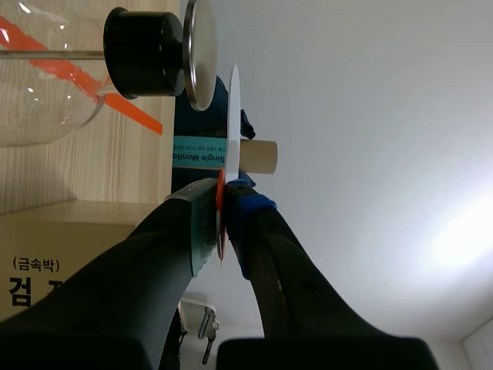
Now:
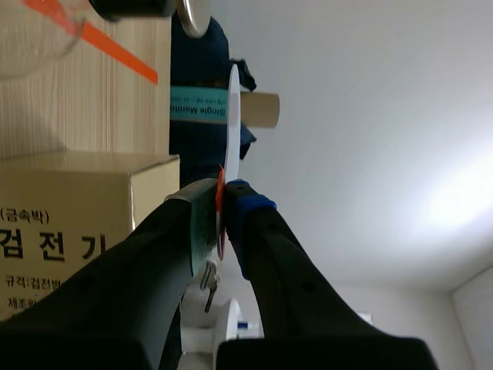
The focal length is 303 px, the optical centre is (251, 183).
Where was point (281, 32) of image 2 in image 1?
[278, 84]
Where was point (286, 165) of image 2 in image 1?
[285, 208]
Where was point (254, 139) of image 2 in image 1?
[253, 184]
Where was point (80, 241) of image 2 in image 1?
hidden
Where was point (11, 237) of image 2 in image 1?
[21, 286]
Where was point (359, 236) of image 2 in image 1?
[361, 280]
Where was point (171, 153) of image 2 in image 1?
hidden
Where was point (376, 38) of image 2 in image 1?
[367, 88]
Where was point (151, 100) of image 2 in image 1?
[155, 150]
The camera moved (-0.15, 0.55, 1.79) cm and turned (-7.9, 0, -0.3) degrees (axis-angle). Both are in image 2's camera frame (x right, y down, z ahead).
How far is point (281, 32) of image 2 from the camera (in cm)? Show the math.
In image 1: (278, 84)
Lens distortion: small
Corrected for the turn = (278, 84) rotated by (7.9, 0, 0.3) degrees = (280, 35)
Parallax in y = 35 - 32 = 3 px, too small to triangulate
Estimated depth: about 103.7 cm
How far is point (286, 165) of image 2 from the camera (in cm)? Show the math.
In image 1: (285, 208)
Lens distortion: small
Corrected for the turn = (285, 208) rotated by (7.9, 0, 0.3) degrees = (285, 166)
Parallax in x = 285 - 286 = -1 px, too small to triangulate
Estimated depth: about 149.4 cm
